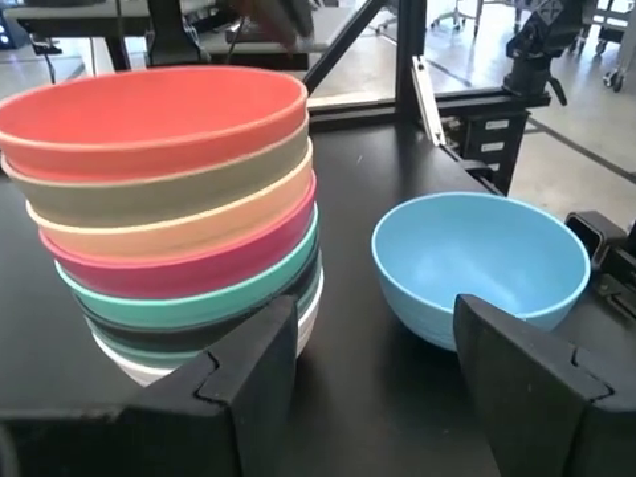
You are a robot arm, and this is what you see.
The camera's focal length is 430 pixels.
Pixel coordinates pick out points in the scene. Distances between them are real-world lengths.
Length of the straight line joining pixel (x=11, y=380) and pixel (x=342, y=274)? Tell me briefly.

~0.27 m

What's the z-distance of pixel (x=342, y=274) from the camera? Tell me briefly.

Roughly 0.40 m from the viewpoint.

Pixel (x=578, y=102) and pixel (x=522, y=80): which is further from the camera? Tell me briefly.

Pixel (x=578, y=102), it's more distant.

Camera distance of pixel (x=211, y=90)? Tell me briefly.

Roughly 0.27 m from the viewpoint.

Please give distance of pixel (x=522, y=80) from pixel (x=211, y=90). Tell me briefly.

0.67 m or so.

